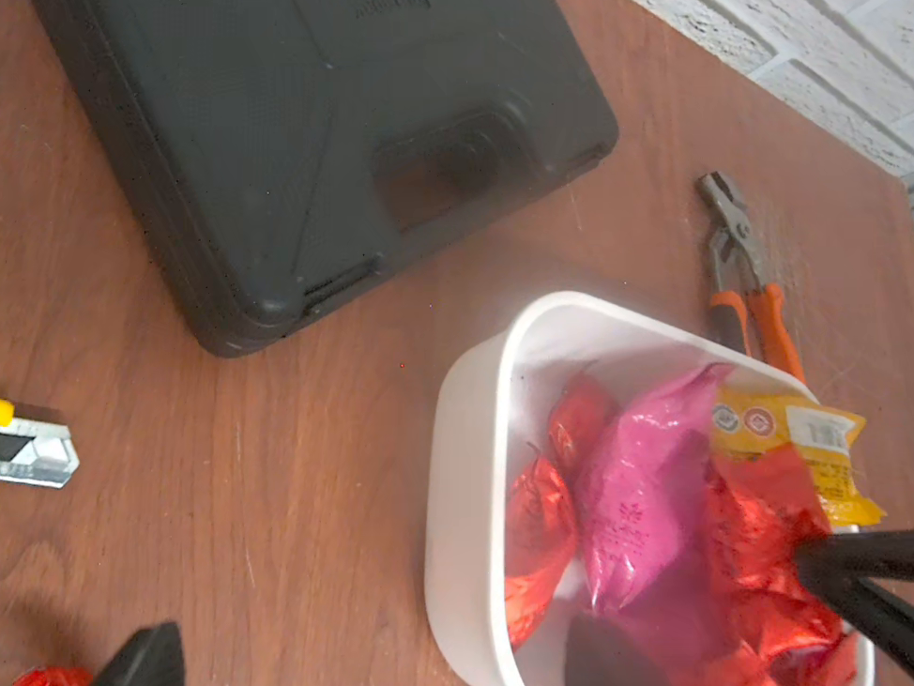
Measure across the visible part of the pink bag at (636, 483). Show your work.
Real size: about 5.5 cm
Endpoints: (581, 472), (702, 497)
Apparent size = sqrt((702 - 581)^2 + (497 - 472)^2) = 124 px
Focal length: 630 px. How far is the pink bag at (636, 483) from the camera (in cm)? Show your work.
Depth = focal length * real size / apparent size = 630 * 5.5 / 124 = 27.9 cm
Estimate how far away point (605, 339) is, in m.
0.308
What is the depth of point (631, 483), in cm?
28.3
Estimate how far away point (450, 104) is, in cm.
27.1
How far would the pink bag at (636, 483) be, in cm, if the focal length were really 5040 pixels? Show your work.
Depth = focal length * real size / apparent size = 5040 * 5.5 / 124 = 223.5 cm
